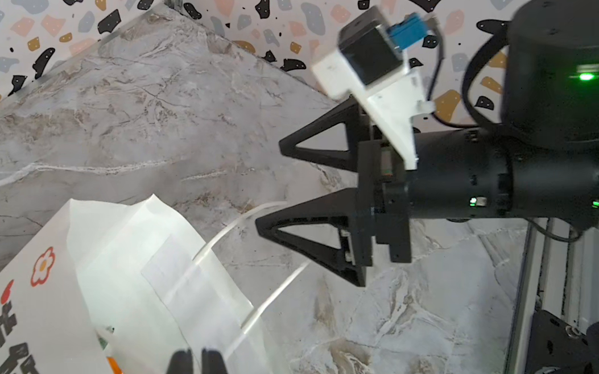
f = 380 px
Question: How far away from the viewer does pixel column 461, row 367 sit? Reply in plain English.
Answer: Estimated at 49.5 centimeters.

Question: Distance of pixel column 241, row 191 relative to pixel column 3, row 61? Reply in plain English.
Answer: Around 40.0 centimeters.

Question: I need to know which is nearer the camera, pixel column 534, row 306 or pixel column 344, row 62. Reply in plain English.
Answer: Pixel column 344, row 62 is nearer the lens.

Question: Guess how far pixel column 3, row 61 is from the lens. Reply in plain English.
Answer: Maybe 46.7 centimeters.

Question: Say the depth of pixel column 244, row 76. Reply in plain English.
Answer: 65.6 centimeters, roughly.

